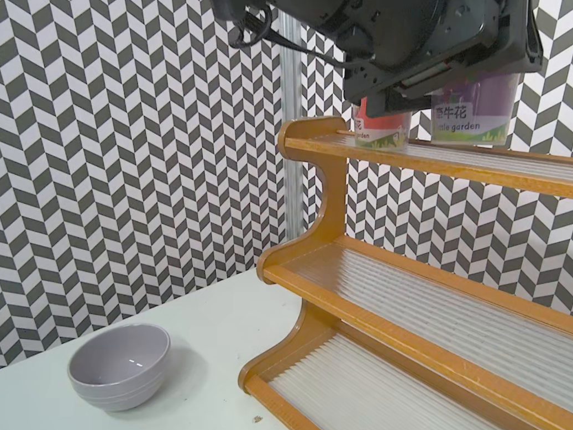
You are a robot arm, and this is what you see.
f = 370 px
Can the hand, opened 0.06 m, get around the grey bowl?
No.
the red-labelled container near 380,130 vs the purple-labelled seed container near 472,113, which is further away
It's the red-labelled container.
